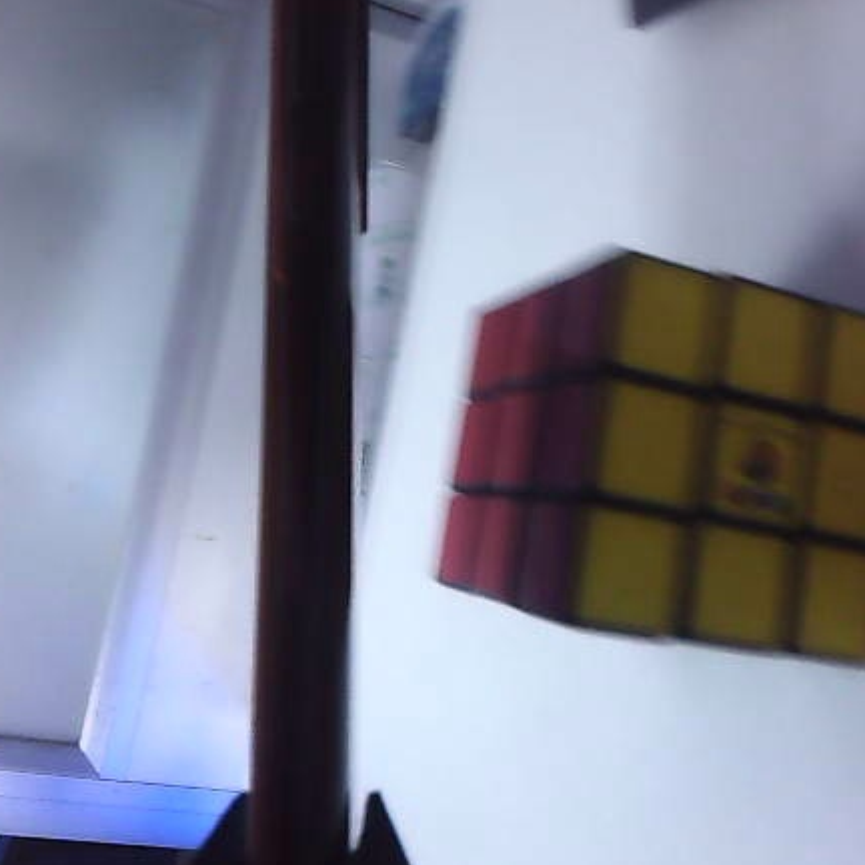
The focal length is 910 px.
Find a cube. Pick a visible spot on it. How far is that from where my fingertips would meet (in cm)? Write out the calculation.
Where the fingertips would meet: at (314, 812), depth ≈ 9.6 cm
Cube: at (741, 595), depth ≈ 14.1 cm
Ahead = object depth - fingertip depth = 14.1 - 9.6 = 4.5 cm
Right of the fingertips ≈ 6.2 cm
Down from the fingertips ≈ -1.6 cm
Distance = sqrt(ahead^2 + right^2 + down^2) = sqrt(4.5^2 + 6.2^2 + (-1.6)^2) = 7.8 cm
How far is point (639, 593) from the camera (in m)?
0.136
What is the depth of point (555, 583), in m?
0.137
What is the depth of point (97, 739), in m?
0.638
